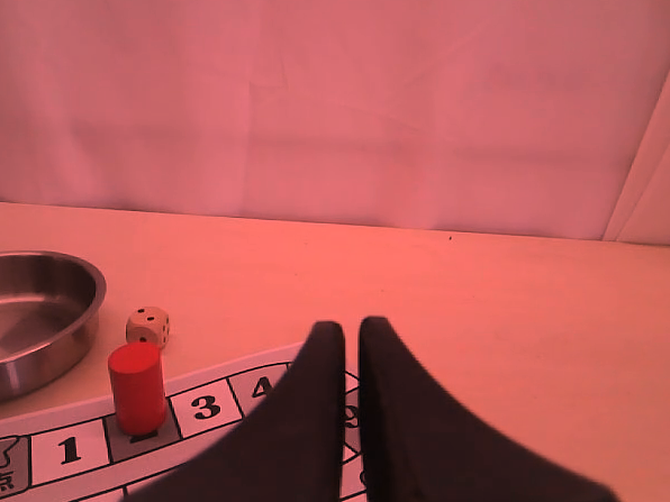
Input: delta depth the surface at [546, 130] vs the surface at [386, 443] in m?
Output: The gap is 0.602 meters.
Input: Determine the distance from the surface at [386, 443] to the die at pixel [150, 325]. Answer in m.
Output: Roughly 0.424 meters.
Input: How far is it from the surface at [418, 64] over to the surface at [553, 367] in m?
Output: About 0.367 meters apart.
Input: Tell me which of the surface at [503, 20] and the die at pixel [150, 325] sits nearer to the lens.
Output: The die at pixel [150, 325] is in front.
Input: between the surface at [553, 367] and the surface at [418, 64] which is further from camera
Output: The surface at [418, 64] is further away.
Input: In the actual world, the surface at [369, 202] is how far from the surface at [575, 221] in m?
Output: That's roughly 0.269 meters.
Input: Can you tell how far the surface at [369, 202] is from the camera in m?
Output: Estimated at 0.727 meters.
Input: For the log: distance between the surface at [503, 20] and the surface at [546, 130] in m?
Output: Approximately 0.142 meters.
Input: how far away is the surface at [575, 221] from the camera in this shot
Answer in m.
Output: Roughly 0.729 meters from the viewpoint.
